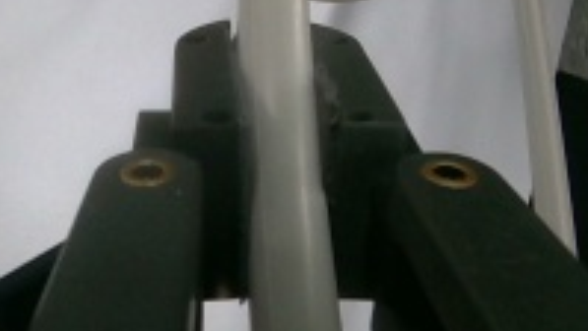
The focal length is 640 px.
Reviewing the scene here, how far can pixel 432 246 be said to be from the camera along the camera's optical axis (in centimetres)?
7.3

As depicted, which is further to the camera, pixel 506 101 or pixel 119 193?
pixel 506 101

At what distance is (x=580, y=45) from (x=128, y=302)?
1.230m

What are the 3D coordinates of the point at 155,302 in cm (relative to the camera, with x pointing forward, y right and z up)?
(6.0, -1.3, -1.3)

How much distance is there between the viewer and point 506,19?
1.205 ft

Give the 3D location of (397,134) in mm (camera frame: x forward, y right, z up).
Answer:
(90, 14, 4)

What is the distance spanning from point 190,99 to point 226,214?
0.018m

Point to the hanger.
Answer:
(279, 229)

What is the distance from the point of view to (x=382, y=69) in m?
0.340

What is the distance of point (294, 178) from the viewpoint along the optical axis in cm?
8.8

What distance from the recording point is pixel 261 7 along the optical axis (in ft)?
0.326

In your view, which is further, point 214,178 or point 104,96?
point 104,96

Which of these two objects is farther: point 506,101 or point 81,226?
point 506,101

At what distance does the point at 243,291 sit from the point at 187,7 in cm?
26.2

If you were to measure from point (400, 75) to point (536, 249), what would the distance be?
0.277 m

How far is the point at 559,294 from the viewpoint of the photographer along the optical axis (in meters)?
0.065

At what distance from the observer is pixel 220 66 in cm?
10.3

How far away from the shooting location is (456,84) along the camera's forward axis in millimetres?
347
